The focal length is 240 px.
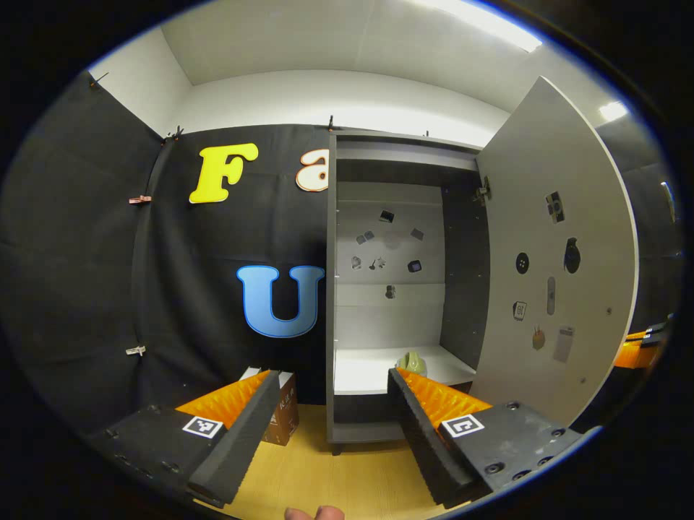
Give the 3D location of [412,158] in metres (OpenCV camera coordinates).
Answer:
(0.153, -0.264, 0.470)

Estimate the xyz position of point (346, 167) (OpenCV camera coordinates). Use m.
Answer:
(0.002, -0.257, 0.523)

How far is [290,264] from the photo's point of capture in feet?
2.735

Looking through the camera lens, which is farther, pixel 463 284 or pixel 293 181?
pixel 293 181

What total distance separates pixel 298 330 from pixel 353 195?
0.595 meters

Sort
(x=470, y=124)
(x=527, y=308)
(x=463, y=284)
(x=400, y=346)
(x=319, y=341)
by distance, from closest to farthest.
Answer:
(x=527, y=308), (x=463, y=284), (x=400, y=346), (x=319, y=341), (x=470, y=124)

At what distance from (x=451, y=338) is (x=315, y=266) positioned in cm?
55.6

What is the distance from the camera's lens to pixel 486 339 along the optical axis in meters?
0.432

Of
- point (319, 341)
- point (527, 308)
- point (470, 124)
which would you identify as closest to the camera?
point (527, 308)

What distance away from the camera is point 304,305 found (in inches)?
32.81

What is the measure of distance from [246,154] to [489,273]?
0.996m

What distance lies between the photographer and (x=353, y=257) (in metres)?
0.742

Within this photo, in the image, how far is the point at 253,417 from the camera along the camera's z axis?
0.274 ft

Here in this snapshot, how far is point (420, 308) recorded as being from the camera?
2.421 ft

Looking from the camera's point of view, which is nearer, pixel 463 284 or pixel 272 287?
pixel 463 284

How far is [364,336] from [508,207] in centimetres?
60.0

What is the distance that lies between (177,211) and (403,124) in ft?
3.755

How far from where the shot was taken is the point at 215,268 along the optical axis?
787 mm

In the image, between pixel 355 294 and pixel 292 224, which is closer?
pixel 355 294

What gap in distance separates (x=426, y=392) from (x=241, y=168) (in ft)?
3.280

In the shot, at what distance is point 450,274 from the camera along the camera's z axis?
0.705m

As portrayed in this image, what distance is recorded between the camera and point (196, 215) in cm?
77.4

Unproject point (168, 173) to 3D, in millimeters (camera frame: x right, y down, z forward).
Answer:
(-791, -449, 738)
